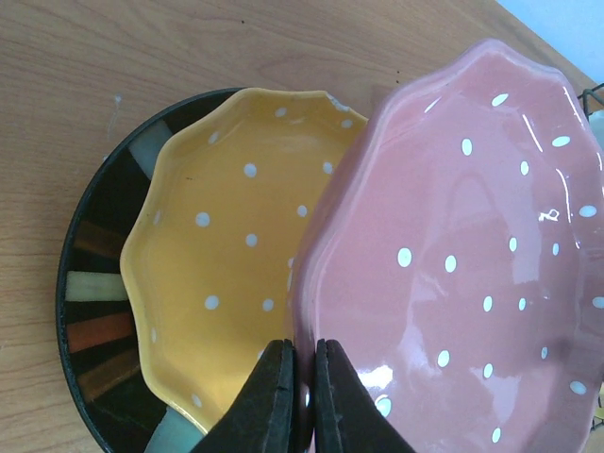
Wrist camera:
The spot at pixel (221,199) and the spot at pixel (417,425) differ in depth, and the closer of them is the spot at pixel (417,425).
The spot at pixel (418,394) sits 13.8 cm from the camera.
The range from the camera to the spot at pixel (175,349) is 16.5 cm.
Along the camera's viewing axis, the spot at pixel (483,243) is 15.5 cm out.
The spot at pixel (123,211) lies at roughly 16.3 cm from the camera.
The image puts the spot at pixel (203,337) at a depth of 17.5 cm.
